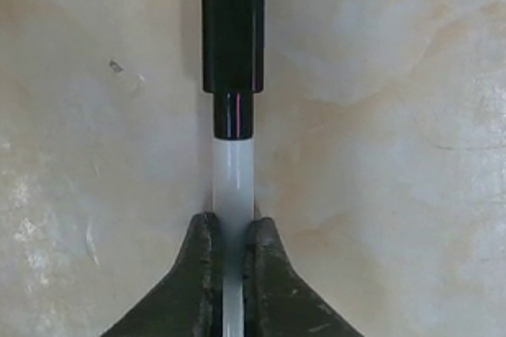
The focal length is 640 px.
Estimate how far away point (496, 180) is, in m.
0.15
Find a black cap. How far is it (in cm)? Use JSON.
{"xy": [233, 4], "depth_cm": 12.6}
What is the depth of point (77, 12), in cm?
14.1
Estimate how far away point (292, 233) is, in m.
0.15
